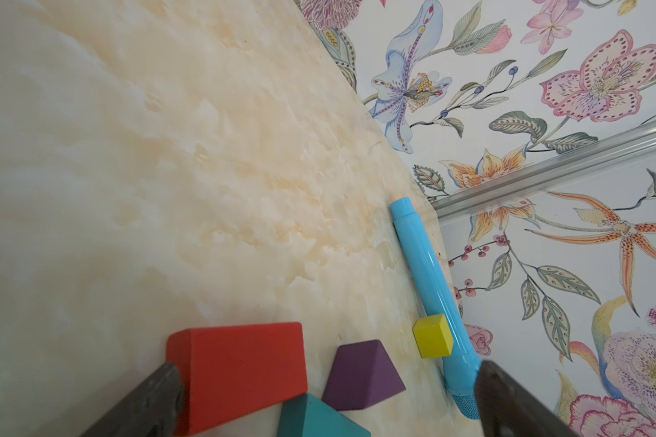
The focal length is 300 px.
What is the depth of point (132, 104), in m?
0.127
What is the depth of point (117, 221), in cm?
10.8
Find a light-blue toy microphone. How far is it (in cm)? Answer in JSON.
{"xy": [464, 362], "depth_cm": 31.8}
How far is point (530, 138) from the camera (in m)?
0.537
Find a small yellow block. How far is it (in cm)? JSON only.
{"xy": [431, 330], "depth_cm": 30.2}
